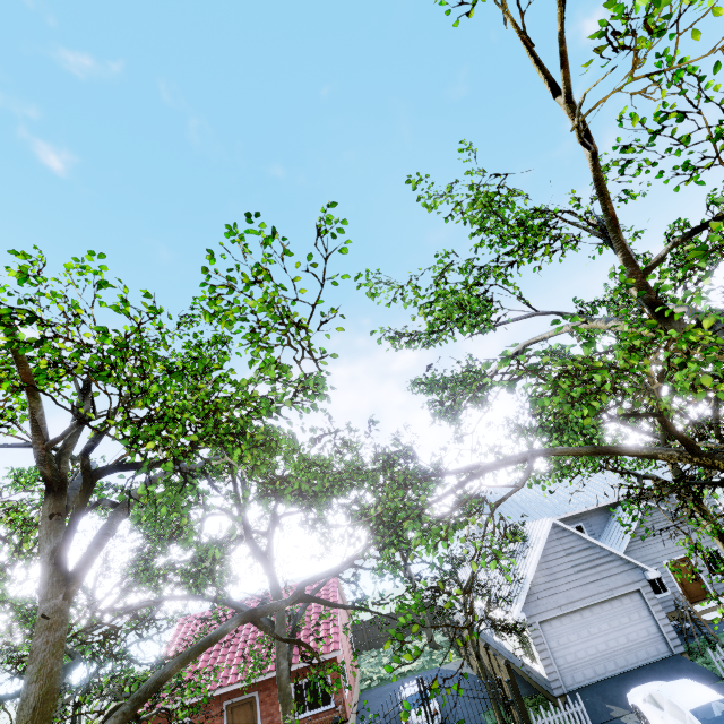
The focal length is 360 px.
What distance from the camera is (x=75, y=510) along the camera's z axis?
577cm

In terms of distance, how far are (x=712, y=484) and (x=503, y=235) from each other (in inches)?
248

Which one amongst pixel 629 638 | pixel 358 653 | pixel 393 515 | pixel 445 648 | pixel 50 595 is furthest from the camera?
pixel 358 653

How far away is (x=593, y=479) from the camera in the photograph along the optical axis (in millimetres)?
28250

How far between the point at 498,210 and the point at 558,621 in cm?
1805

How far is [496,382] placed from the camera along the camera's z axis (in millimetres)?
4688

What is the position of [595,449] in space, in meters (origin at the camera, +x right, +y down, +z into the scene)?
(4.39, 1.65, 6.80)

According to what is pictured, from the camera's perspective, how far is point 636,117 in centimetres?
470

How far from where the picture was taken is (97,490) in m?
13.2

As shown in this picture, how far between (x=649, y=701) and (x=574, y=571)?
199 inches

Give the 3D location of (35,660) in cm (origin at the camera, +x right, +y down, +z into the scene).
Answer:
(-448, 409, 497)

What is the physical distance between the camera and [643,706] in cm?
1219

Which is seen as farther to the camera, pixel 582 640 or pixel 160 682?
pixel 582 640

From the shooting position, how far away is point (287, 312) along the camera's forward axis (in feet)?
18.7

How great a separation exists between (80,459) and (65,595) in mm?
2031

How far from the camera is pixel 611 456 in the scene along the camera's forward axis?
719 centimetres

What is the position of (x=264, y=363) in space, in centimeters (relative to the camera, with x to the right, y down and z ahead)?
(-134, 2, 495)

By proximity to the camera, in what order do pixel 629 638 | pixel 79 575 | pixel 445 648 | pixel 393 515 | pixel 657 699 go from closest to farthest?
pixel 79 575, pixel 393 515, pixel 657 699, pixel 629 638, pixel 445 648

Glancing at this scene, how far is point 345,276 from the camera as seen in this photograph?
5.43 m

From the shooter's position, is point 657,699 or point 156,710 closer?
point 156,710

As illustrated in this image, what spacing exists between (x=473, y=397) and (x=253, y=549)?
10651 millimetres

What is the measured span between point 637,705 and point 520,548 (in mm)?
7305

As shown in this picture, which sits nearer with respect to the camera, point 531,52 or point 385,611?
point 531,52
